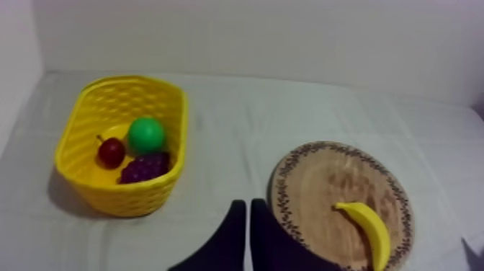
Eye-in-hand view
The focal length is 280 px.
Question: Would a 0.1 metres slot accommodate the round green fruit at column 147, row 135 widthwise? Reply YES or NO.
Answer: YES

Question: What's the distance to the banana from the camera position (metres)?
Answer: I'd estimate 0.470 metres.

